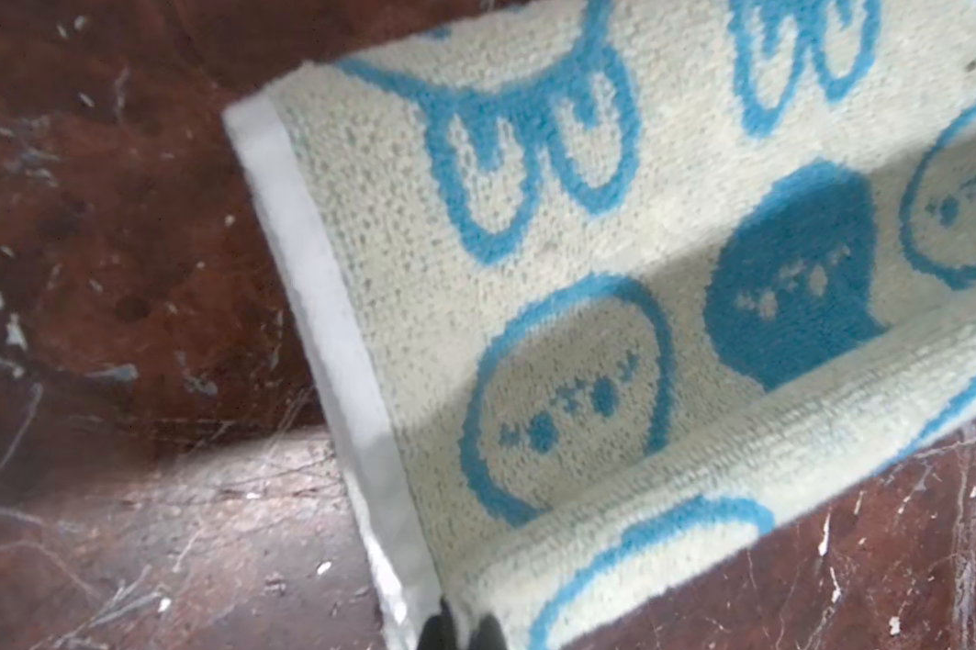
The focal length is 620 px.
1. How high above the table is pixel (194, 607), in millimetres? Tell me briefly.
It's 0 millimetres up.
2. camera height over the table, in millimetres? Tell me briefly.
It's 115 millimetres up.
